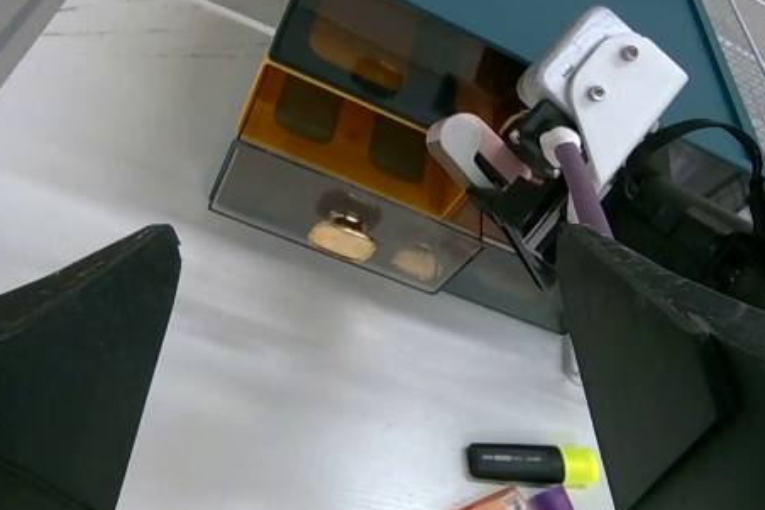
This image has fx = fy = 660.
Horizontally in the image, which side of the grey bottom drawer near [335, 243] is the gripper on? right
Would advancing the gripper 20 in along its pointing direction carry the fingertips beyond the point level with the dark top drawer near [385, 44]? yes
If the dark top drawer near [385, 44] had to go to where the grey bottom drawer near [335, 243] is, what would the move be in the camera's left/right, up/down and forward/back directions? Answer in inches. left: 1.1 in; down: 4.5 in; forward: 0.1 in
